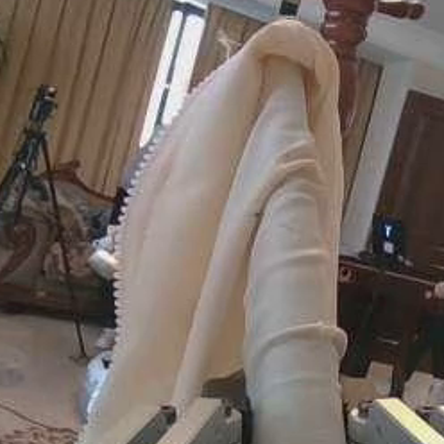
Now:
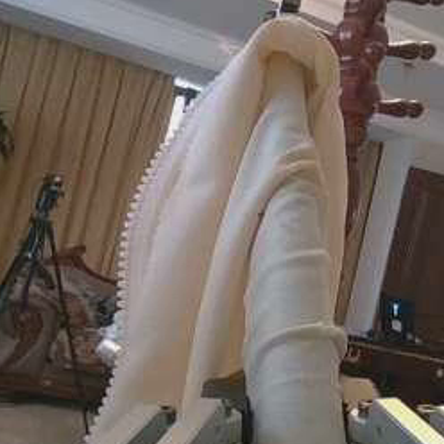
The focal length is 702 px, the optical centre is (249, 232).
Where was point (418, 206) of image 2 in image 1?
[415, 131]
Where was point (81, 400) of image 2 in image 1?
[74, 311]
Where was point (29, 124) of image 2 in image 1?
[23, 34]
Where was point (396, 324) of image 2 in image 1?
[388, 246]
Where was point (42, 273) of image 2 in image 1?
[36, 185]
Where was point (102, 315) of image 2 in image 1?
[96, 230]
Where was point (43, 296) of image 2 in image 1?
[37, 209]
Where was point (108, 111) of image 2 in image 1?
[103, 24]
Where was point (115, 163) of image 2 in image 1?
[110, 78]
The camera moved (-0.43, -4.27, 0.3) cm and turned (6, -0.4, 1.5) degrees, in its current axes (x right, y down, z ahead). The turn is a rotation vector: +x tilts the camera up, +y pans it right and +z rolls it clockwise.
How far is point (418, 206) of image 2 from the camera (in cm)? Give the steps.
Match in image 1: (415, 131)
Lens distortion: small
Without the rotation = (415, 131) rotated by (-6, 0.4, -1.5) degrees = (417, 201)
Parallax in y = 201 - 206 = -5 px, too small to triangulate
Depth by eye ≈ 498.6 cm
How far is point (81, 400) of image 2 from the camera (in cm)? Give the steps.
Match in image 1: (74, 311)
Lens distortion: small
Without the rotation = (74, 311) rotated by (-6, 0.4, -1.5) degrees = (79, 391)
Parallax in y = 391 - 400 = -9 px, too small to triangulate
Depth by eye ≈ 360.1 cm
